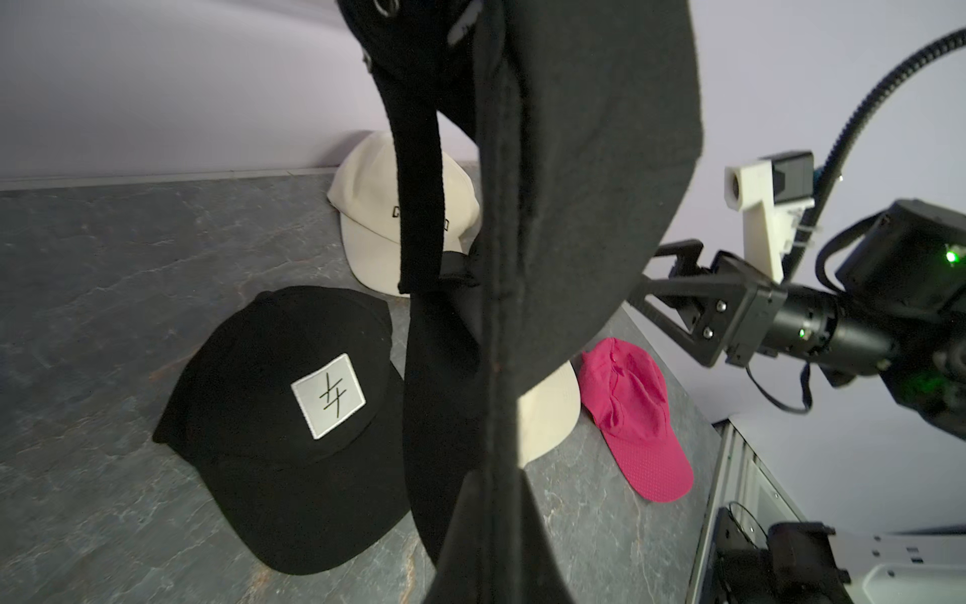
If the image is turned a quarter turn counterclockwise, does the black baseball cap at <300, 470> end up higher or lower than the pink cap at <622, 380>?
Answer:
lower
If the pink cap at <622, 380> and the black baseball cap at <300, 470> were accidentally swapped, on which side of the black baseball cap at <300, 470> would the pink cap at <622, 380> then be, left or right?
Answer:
left
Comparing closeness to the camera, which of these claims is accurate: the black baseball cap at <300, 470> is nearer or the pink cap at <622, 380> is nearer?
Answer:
the black baseball cap is nearer
